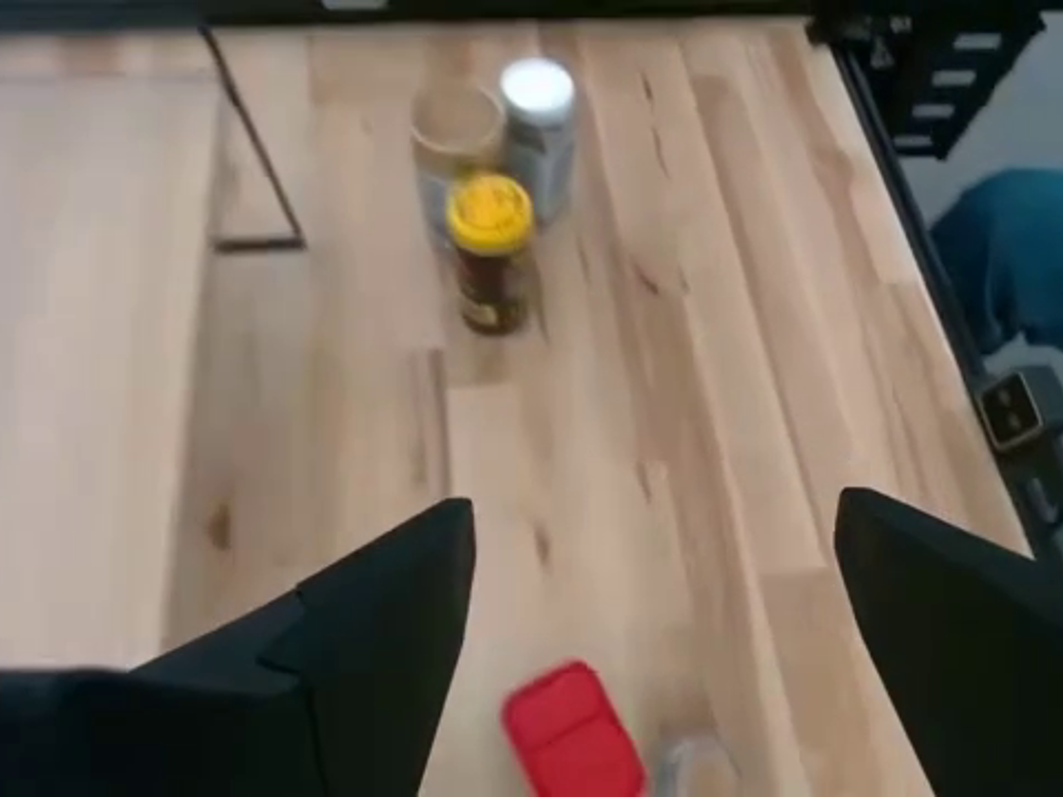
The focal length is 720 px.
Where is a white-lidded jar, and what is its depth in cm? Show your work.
Position in the image: (534, 87)
Edge pixels: (537, 58), (537, 218)
Span in pixels = 218 − 58 = 160 px
Physical span ≈ 10.6 cm
Distance = focal length × physical span / span in pixels = 720 × 10.6 / 160 = 47.7 cm
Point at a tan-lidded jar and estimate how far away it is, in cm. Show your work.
Position in the image: (457, 114)
Edge pixels: (417, 163), (499, 163)
Span in pixels = 499 − 417 = 82 px
Physical span ≈ 5.0 cm
Distance = focal length × physical span / span in pixels = 720 × 5.0 / 82 = 43.9 cm
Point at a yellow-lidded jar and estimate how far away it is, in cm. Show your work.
Position in the image: (490, 206)
Edge pixels: (457, 253), (525, 253)
Span in pixels = 525 − 457 = 68 px
Physical span ≈ 3.9 cm
Distance = focal length × physical span / span in pixels = 720 × 3.9 / 68 = 41.3 cm
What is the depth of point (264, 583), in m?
0.409
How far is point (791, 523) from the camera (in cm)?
45.6
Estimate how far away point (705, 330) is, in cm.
51.1
